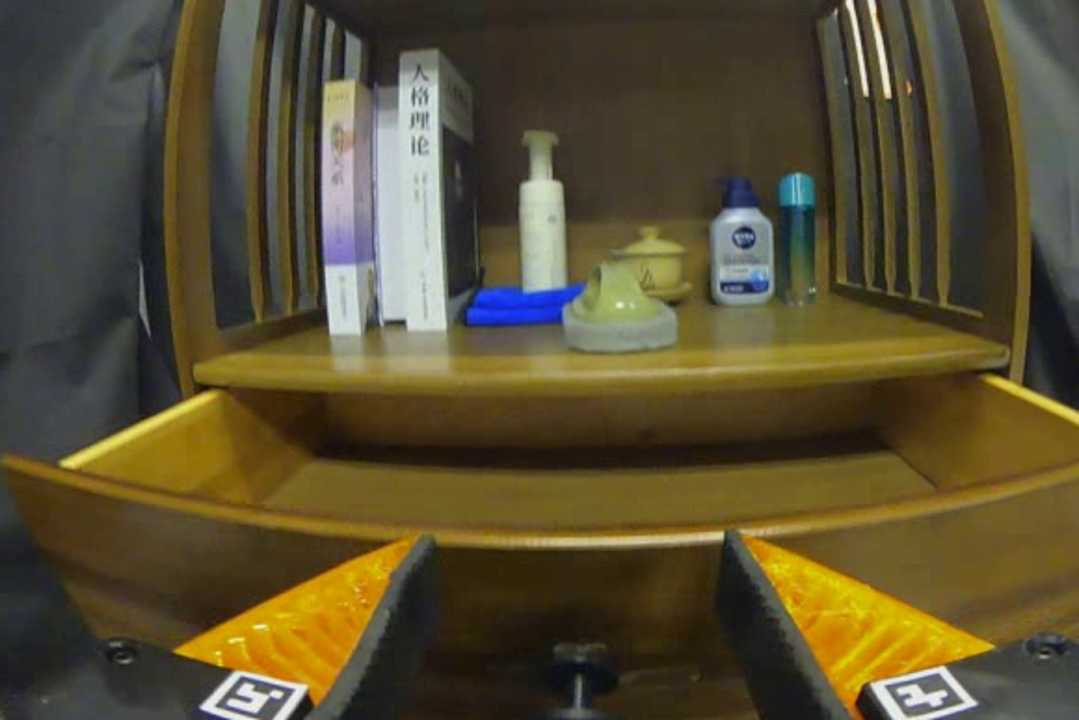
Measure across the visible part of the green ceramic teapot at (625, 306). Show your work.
Actual size ≈ 7.0 cm
Edge pixels: (566, 306), (672, 306)
Size in the image = 672 - 566 = 106 px
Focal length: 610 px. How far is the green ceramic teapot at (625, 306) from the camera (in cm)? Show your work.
Distance from the camera = focal length * actual size / size in the image = 610 * 7.0 / 106 = 40.3 cm
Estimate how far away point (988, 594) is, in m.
0.155
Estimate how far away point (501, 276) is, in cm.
67.0
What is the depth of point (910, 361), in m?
0.322
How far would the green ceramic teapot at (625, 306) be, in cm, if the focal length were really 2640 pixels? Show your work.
Distance from the camera = focal length * actual size / size in the image = 2640 * 7.0 / 106 = 174.3 cm
